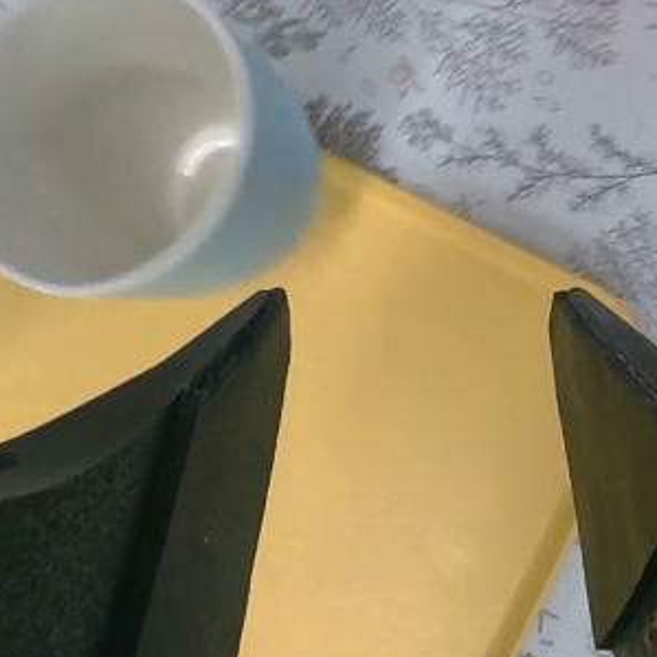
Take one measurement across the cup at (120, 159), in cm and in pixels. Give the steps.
Actual size ≈ 7.8 cm
Endpoints: (6, 274), (238, 42)
Apparent size = √((238 - 6)² + (274 - 42)²) = 328 px
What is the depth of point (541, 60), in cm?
36.6
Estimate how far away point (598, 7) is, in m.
0.367
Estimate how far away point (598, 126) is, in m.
0.359
